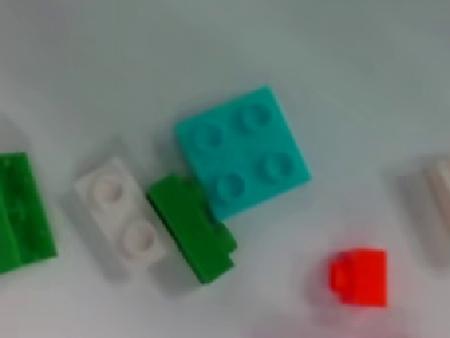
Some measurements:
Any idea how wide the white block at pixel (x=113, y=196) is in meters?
0.015 metres
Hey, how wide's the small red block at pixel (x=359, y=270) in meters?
0.015 metres
